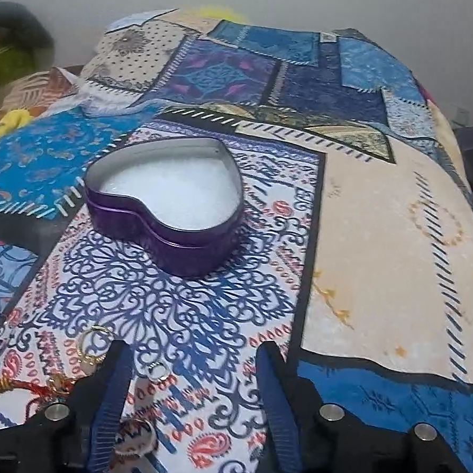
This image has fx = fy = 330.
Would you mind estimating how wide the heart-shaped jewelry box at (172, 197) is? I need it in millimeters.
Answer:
It's about 90 millimeters across.
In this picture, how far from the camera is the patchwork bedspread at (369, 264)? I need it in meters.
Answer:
Somewhere near 0.185 meters.
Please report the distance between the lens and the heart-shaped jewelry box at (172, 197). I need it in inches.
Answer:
It's 7.3 inches away.
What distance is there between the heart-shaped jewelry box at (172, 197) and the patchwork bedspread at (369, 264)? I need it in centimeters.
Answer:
Straight line: 12.9 centimeters.
